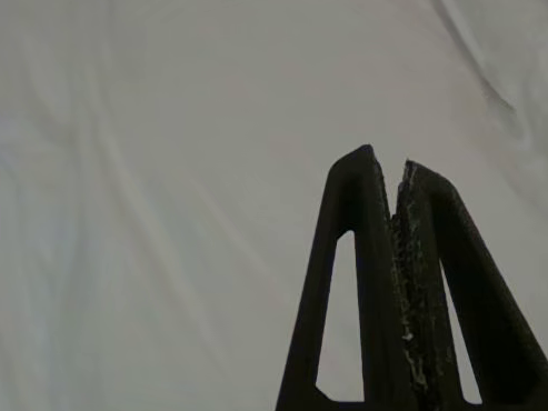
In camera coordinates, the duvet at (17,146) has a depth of 648 mm.
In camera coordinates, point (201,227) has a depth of 541 mm.
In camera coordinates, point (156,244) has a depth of 536 mm.
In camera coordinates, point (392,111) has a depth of 594 mm.
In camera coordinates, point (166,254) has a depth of 530 mm.
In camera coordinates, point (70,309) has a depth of 519 mm.
